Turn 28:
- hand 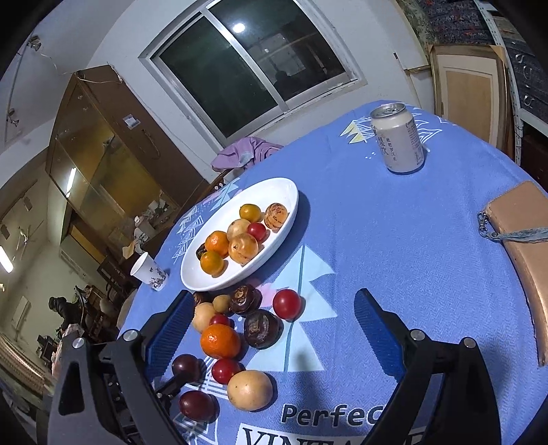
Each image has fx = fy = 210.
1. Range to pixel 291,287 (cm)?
~24.0 centimeters
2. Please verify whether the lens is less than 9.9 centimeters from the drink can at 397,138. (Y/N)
N
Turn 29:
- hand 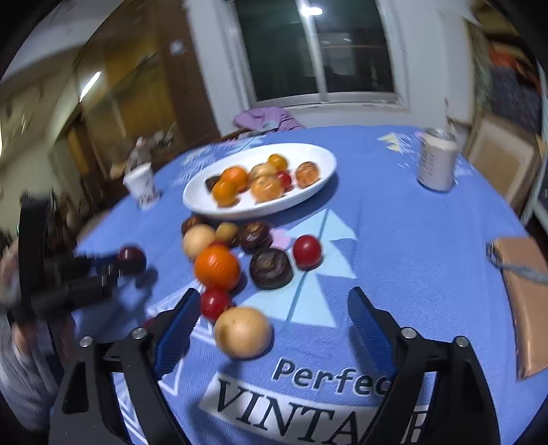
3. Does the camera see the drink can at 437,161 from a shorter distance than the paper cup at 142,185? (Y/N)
Y
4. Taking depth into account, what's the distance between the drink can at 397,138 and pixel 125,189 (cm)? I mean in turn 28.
~174.9 centimeters
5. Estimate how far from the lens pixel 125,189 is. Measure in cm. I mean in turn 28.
~132.4 centimeters
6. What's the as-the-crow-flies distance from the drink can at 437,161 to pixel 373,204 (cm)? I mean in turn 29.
~12.6 centimeters
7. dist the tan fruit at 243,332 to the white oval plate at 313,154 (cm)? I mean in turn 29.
~33.4 centimeters
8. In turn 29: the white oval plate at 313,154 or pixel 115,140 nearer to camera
The white oval plate at 313,154
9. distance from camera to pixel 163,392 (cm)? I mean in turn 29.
~11.9 centimeters
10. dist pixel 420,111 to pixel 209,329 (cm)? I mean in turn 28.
~54.3 centimeters
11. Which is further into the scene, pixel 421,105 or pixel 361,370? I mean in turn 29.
Pixel 421,105
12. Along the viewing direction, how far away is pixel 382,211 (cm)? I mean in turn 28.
~23.5 centimeters
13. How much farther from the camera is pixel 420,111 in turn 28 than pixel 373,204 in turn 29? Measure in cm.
5.5 centimeters
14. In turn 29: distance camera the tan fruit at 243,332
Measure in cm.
~13.4 centimeters
